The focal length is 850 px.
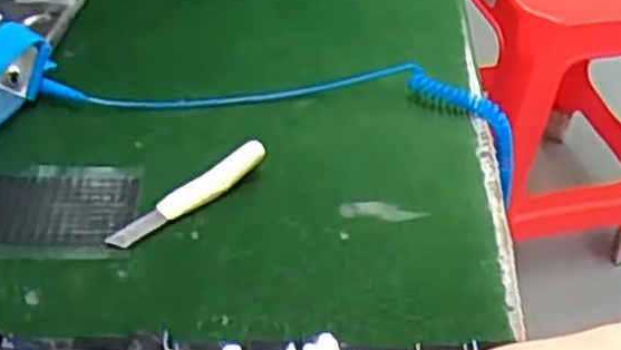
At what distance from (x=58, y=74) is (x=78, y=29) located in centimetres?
5.0

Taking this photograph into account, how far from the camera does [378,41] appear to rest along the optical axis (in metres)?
0.511

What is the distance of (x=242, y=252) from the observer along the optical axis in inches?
14.93

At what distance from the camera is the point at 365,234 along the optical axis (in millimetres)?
395

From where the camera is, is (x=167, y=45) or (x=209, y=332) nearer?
(x=209, y=332)

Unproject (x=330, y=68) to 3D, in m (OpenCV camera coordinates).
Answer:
(0.012, -0.061, 0.490)

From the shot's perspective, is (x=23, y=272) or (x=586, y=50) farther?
(x=586, y=50)

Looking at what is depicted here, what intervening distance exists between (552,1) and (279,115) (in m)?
0.795

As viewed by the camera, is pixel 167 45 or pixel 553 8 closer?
pixel 167 45

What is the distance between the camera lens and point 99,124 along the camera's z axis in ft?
1.409

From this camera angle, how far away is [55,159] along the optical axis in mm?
409

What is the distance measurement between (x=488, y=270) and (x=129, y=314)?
0.159m

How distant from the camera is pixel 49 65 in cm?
44.5

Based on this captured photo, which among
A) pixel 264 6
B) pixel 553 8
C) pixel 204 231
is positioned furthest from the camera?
pixel 553 8

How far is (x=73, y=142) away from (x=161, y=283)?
0.102m

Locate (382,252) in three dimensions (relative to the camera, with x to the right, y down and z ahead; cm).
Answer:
(3.3, 3.5, 38.7)

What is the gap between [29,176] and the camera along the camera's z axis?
403 millimetres

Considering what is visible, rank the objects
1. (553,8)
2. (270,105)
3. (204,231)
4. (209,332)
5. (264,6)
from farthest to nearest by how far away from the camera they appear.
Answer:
1. (553,8)
2. (264,6)
3. (270,105)
4. (204,231)
5. (209,332)

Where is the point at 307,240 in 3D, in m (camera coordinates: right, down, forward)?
(-0.002, 0.030, 0.387)

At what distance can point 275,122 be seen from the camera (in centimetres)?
44.9

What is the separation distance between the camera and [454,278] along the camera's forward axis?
377 mm

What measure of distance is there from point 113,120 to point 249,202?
8.9cm

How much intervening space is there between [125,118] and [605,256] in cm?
119.2
